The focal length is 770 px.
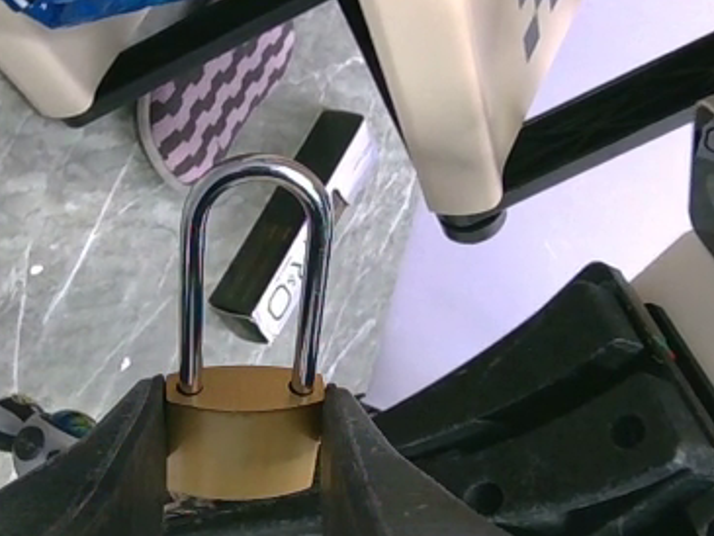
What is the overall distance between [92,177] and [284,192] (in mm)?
189

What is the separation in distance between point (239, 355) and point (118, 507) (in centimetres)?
52.3

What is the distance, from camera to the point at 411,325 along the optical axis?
2.940 ft

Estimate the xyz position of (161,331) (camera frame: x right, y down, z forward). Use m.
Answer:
(-0.131, 0.043, 0.503)

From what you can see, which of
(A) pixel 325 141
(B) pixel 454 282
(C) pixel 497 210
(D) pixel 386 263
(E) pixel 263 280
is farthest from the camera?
(B) pixel 454 282

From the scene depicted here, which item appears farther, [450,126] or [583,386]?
[450,126]

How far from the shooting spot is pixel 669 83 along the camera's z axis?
28.4cm

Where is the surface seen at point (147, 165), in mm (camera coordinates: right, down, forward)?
(-125, -61, 449)

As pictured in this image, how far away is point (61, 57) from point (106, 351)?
0.191 m

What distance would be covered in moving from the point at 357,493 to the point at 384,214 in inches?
27.21

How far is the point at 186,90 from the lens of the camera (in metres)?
0.436

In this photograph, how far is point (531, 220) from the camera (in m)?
0.843

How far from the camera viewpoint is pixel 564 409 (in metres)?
0.181

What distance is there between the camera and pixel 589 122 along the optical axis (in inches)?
11.22

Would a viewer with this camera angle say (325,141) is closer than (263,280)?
No

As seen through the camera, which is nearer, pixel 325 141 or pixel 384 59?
pixel 384 59

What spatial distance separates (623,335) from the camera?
0.574 feet

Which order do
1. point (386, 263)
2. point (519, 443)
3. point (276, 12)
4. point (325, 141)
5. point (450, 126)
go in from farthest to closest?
point (386, 263)
point (325, 141)
point (276, 12)
point (450, 126)
point (519, 443)

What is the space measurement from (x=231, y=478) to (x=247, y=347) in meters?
0.474

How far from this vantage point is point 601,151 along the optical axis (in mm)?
280

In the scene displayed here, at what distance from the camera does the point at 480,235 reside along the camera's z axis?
296mm

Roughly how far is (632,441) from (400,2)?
11.8 centimetres

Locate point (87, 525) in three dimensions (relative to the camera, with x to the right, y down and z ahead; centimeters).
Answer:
(-2.8, 2.7, 7.6)
